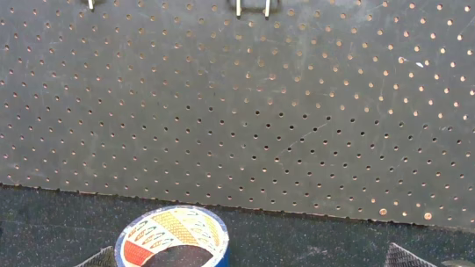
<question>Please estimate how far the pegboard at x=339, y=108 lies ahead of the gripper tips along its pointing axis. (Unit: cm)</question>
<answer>22.5 cm</answer>
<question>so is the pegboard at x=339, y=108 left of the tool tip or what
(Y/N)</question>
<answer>N</answer>
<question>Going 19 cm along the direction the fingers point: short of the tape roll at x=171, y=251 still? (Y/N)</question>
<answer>N</answer>
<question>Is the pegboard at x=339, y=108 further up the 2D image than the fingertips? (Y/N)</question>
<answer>Y</answer>
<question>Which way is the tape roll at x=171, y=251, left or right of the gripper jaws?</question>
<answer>left</answer>
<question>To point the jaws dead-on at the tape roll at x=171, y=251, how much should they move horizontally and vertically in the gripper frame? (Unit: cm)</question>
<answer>8.4 cm left; 14.5 cm down</answer>
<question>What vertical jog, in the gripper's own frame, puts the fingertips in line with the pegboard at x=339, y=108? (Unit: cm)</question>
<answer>2.2 cm down</answer>
